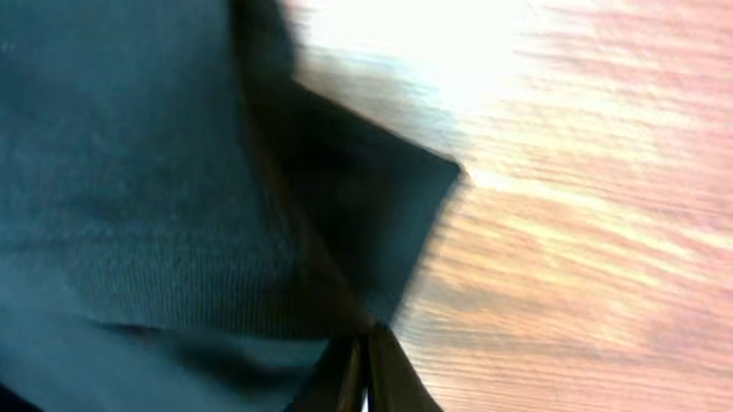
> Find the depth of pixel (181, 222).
14 cm.
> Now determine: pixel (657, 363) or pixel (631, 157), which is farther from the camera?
Pixel (657, 363).
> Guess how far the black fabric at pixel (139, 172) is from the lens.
15 cm.
